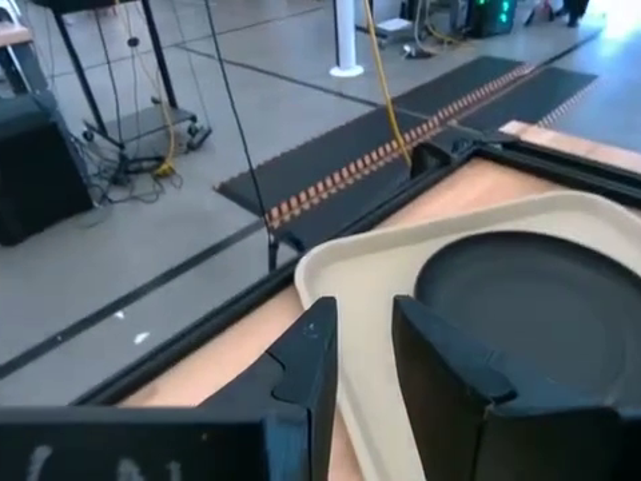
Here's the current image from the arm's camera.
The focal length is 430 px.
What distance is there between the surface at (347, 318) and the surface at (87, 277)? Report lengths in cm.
180.3 centimeters
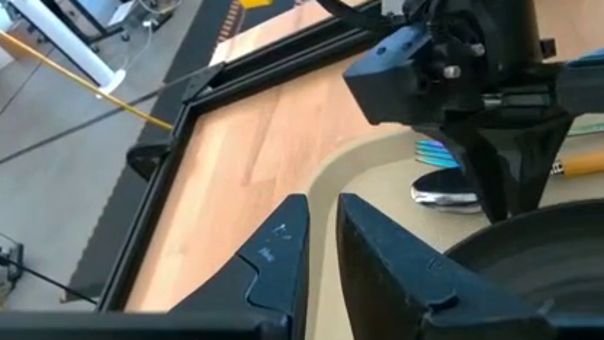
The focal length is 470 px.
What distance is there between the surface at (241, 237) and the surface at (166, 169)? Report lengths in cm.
18.5 centimeters
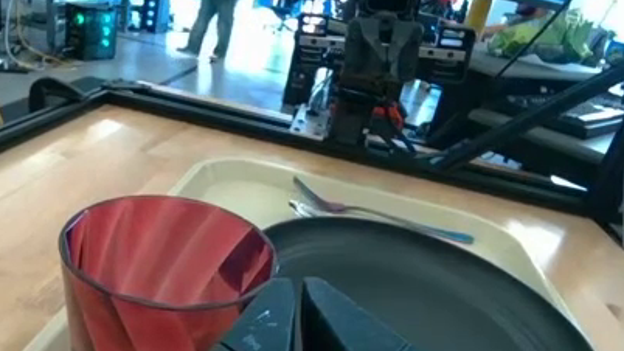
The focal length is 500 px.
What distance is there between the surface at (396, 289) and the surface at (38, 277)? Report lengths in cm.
28.0 centimeters
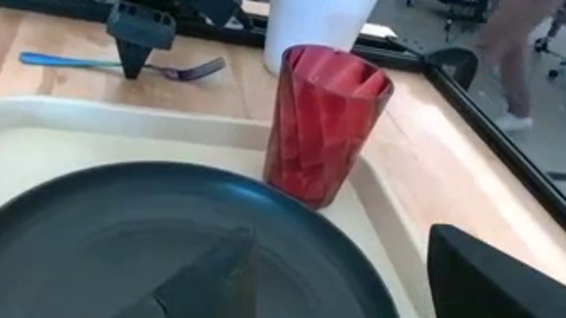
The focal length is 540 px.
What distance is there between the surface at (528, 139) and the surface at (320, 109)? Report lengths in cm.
262.4 centimeters
